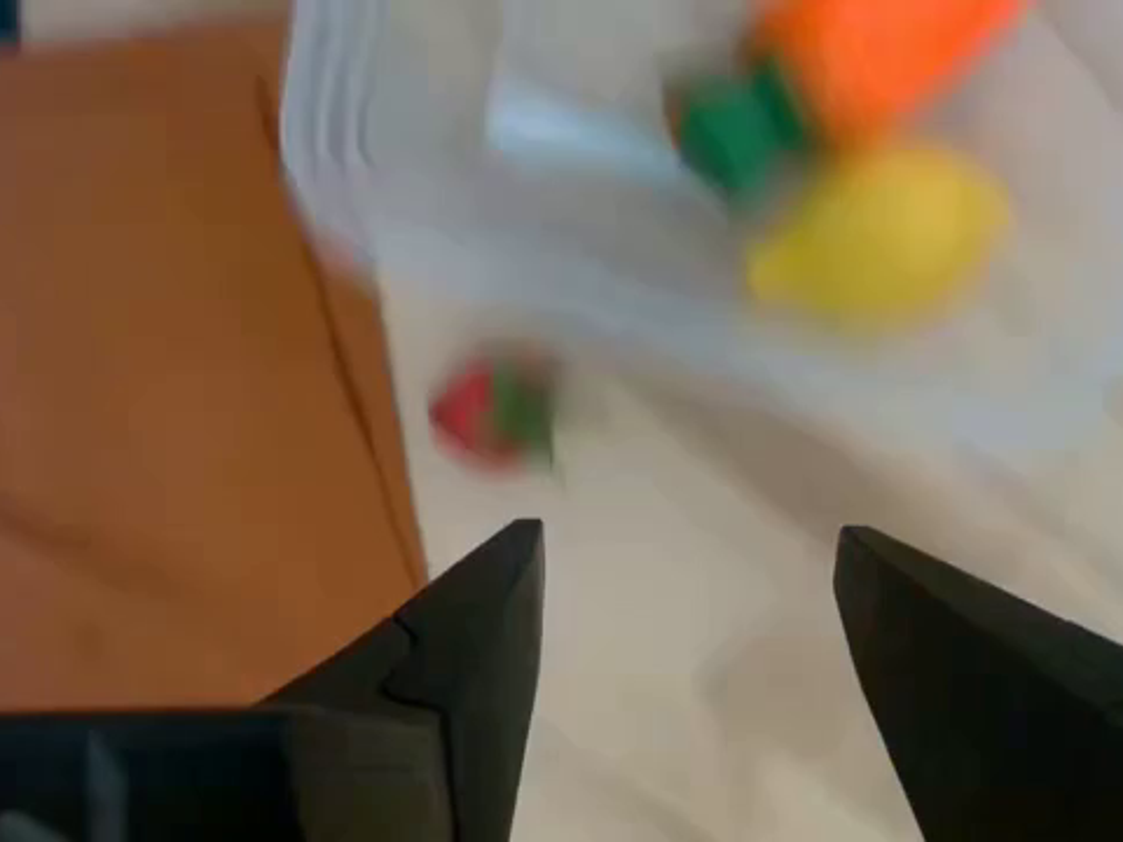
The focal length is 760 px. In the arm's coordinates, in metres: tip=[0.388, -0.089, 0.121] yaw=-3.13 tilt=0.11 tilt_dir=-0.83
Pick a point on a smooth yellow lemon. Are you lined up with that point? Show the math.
Smooth yellow lemon: pixel (876, 235)
Where the gripper would land: (677, 380)
Error right in the picture ≈ 0.043 m
Error up in the picture ≈ 0.044 m
Picture right, in the arm's axes = (cos(yaw), sin(yaw)) = (cos(-3.13), sin(-3.13)) = (-1.000, -0.012)
Picture up, in the arm's axes = (-sin(yaw), cos(yaw)) = (0.012, -1.000)
Move = error right × picture right + error up × picture up = 0.043 × (-1.000, -0.012) + 0.044 × (0.012, -1.000) = (-0.042, -0.045) m
Target = tip + move = (0.388, -0.089) + (-0.042, -0.045) = (0.346, -0.134) m
Length of the move = √((-0.042)² + (-0.045)²) = 0.062 m
Lined up (within 0.02 m)? 0.062 ≥ 0.02, so no
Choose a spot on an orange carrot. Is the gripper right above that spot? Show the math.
Orange carrot: pixel (883, 47)
Where the gripper would land: (677, 380)
Error right in the picture ≈ 0.040 m
Error up in the picture ≈ 0.081 m
Picture right, in the arm's axes = (cos(yaw), sin(yaw)) = (cos(-3.13), sin(-3.13)) = (-1.000, -0.012)
Picture up, in the arm's axes = (-sin(yaw), cos(yaw)) = (0.012, -1.000)
Move = error right × picture right + error up × picture up = 0.040 × (-1.000, -0.012) + 0.081 × (0.012, -1.000) = (-0.039, -0.081) m
Target = tip + move = (0.388, -0.089) + (-0.039, -0.081) = (0.349, -0.170) m
Length of the move = √((-0.039)² + (-0.081)²) = 0.090 m
Lined up (within 0.02 m)? 0.090 ≥ 0.02, so no
